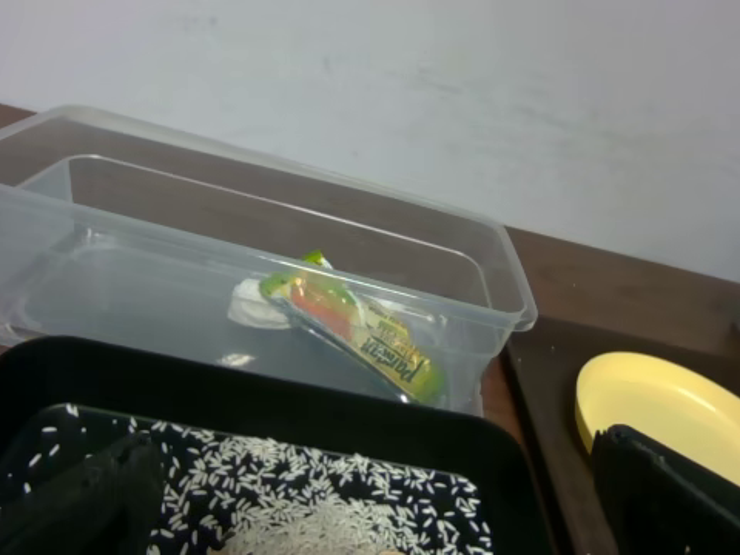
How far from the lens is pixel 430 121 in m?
0.565

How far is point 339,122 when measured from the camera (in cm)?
56.5

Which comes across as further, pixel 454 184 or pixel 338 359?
pixel 454 184

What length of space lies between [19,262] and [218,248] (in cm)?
11.4

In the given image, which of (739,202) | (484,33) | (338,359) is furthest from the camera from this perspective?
(739,202)

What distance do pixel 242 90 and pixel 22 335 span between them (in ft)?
1.164

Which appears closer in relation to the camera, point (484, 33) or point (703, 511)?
point (703, 511)

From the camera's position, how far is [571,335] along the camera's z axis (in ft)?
1.458

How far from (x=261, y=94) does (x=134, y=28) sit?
139 millimetres

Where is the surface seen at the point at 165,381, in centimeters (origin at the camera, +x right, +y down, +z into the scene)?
(-10.7, 5.5, 26.2)

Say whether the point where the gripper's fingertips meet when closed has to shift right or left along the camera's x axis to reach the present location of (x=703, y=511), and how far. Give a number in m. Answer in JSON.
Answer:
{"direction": "right", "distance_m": 0.043}

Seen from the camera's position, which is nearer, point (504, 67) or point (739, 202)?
point (504, 67)

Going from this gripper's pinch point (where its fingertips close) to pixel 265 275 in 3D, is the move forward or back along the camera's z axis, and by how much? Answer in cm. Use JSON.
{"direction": "forward", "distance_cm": 16.1}

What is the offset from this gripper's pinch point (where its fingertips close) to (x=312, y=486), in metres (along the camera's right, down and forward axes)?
(-0.030, 0.076, 0.168)

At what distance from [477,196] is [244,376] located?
430 mm

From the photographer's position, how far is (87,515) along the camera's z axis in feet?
0.249

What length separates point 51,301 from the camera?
0.916 ft

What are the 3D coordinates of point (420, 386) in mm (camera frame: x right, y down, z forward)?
(29, 64, 294)

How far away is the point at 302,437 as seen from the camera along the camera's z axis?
0.280 meters

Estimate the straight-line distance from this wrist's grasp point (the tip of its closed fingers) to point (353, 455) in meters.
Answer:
0.202

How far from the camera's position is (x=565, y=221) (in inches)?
24.91

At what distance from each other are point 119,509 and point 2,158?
10.74 inches

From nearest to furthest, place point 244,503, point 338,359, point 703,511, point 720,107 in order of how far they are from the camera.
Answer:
point 703,511 < point 244,503 < point 338,359 < point 720,107

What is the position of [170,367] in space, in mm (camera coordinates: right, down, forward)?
(-103, 47, 259)

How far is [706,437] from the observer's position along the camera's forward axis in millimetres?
379

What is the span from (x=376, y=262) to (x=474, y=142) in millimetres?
265

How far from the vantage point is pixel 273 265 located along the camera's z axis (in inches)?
9.88
